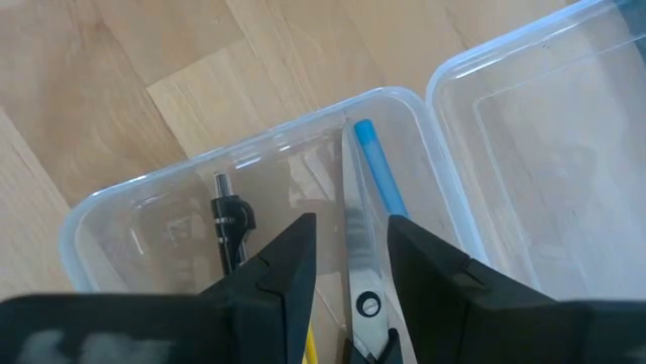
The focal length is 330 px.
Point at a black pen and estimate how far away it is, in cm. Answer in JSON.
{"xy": [229, 221], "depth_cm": 13.1}
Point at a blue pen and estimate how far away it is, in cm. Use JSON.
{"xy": [379, 172], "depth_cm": 14.9}
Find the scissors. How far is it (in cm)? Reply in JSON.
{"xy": [362, 265], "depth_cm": 14.6}
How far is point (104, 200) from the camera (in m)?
0.126
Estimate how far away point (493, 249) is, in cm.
16.1
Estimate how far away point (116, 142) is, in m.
0.128
